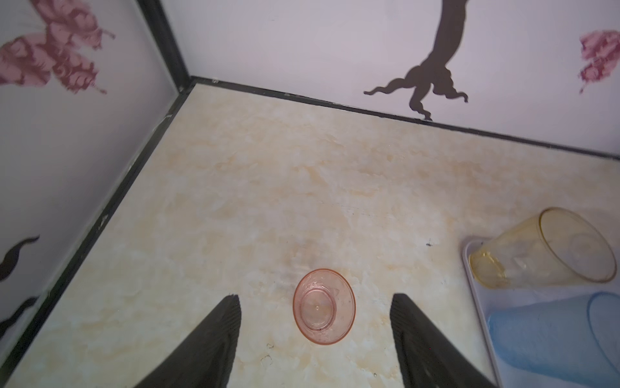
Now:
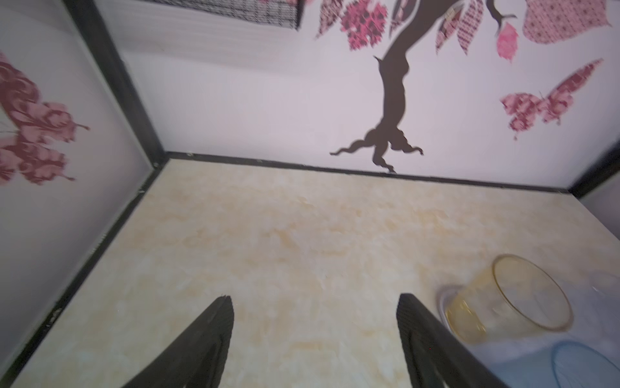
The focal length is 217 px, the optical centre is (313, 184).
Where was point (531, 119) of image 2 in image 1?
[610, 68]
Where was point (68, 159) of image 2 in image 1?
[97, 69]
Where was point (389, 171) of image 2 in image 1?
[426, 118]
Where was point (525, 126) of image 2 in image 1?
[599, 76]
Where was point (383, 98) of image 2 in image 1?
[437, 28]
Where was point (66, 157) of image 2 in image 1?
[95, 66]
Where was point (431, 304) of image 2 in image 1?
[454, 250]
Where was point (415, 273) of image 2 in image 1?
[442, 221]
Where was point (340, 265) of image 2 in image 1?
[368, 205]
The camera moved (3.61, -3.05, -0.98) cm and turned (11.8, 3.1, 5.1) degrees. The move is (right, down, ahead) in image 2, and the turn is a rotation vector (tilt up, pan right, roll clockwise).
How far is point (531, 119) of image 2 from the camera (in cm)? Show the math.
Same point in image 1: (610, 68)
Lens distortion: small, but non-square pixels can throw off triangulation
Depth by eye ≈ 53.3 cm
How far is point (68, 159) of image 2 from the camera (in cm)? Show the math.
Same point in image 1: (97, 69)
Lens distortion: small, but non-square pixels can throw off triangulation
Depth by eye ≈ 37.8 cm
